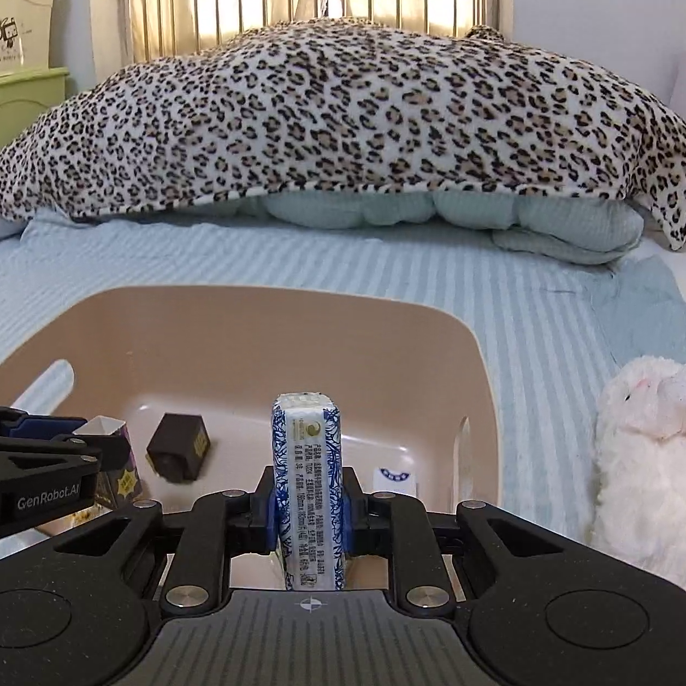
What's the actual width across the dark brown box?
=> 0.043 meters
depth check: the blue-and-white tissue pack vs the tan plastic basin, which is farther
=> the tan plastic basin
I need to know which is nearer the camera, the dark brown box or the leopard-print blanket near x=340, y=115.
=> the dark brown box
